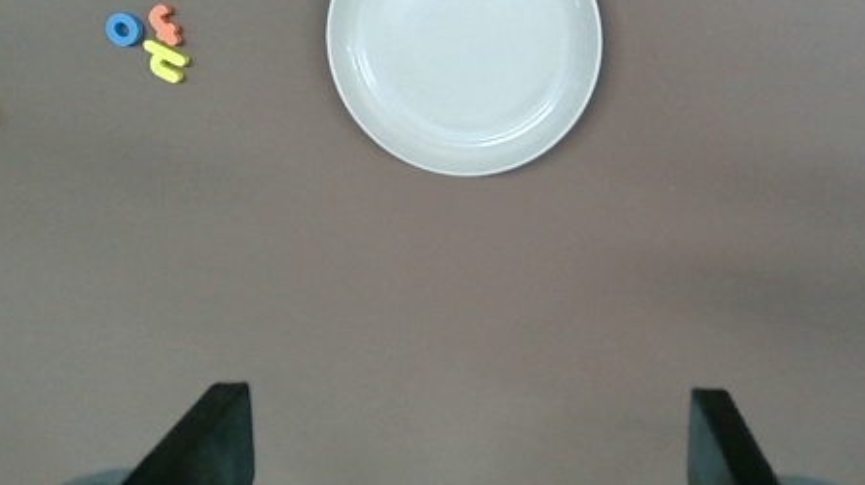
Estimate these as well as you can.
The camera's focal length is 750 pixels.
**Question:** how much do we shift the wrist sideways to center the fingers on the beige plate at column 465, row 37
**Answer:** 3.1 cm left

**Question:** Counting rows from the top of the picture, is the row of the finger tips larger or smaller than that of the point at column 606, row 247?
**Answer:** larger

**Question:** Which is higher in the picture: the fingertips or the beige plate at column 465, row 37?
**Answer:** the beige plate at column 465, row 37

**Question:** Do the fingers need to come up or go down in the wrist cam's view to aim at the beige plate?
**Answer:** up

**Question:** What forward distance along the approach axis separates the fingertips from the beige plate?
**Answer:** 40.4 cm

